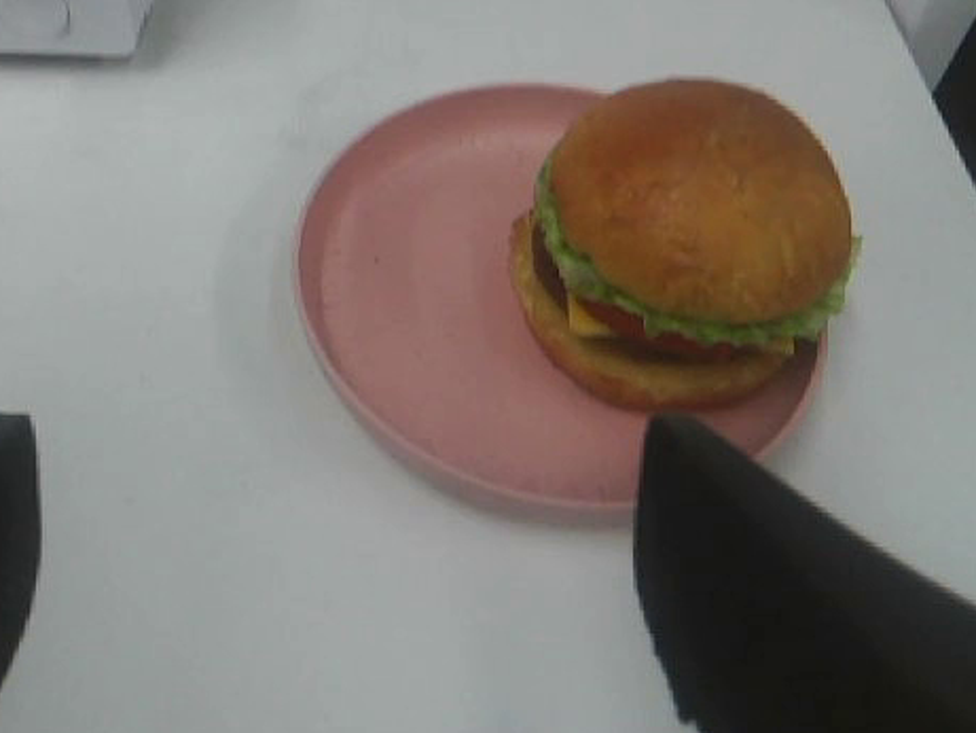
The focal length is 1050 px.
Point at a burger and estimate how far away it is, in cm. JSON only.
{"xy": [687, 246], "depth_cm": 35.5}
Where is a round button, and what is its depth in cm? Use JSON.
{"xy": [28, 3], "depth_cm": 50.6}
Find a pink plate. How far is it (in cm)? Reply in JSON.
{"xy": [418, 335], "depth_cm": 43.5}
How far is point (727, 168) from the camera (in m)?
0.355
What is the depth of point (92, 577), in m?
0.379
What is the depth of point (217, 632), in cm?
36.7
